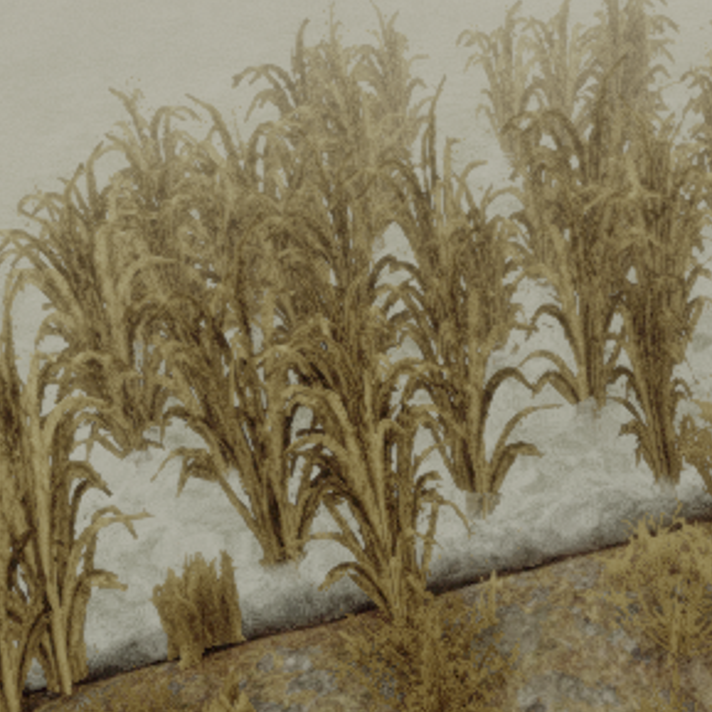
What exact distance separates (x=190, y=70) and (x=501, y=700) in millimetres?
12205

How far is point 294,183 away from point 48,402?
2.53m

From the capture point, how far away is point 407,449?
363 centimetres

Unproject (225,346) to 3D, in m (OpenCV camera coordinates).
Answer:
(-0.64, -0.09, 4.08)

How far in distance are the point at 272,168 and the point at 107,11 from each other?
49.9 feet

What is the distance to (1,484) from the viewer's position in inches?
153

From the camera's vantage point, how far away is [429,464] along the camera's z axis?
5165mm

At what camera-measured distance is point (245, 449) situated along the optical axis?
4300mm

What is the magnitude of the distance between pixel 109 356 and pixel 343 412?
4.37 ft

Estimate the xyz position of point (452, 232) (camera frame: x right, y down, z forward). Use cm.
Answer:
(63, -81, 498)

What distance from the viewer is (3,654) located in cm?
395

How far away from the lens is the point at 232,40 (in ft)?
47.4

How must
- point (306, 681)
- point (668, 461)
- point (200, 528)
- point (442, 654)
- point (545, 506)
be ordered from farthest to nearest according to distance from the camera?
1. point (200, 528)
2. point (545, 506)
3. point (668, 461)
4. point (306, 681)
5. point (442, 654)

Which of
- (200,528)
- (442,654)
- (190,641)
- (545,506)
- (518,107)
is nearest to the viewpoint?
(442,654)

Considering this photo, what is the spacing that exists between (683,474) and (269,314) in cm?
257

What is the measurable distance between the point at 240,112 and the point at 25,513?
8409mm

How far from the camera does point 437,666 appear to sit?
327 centimetres

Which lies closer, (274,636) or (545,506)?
(274,636)

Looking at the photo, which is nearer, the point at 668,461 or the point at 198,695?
the point at 198,695

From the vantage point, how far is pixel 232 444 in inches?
169

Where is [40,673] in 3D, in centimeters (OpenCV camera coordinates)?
(-150, 146, 435)

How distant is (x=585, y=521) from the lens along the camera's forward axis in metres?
4.46
